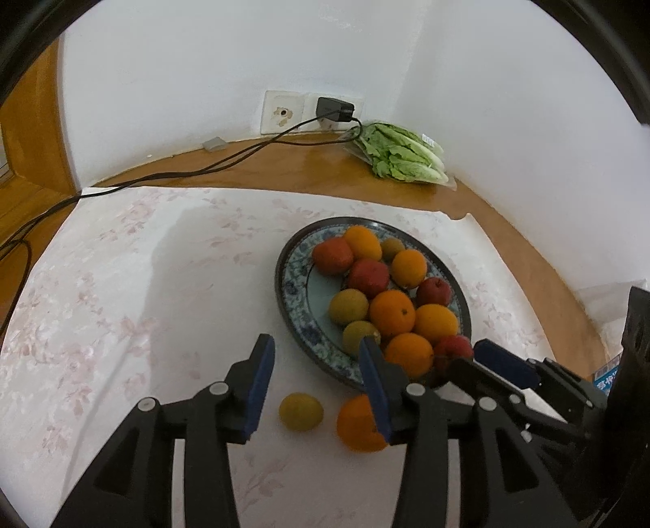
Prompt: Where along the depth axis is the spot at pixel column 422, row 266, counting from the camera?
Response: roughly 201mm

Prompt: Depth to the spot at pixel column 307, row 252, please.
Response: roughly 212mm

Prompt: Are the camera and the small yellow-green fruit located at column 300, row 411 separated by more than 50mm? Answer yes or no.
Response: yes

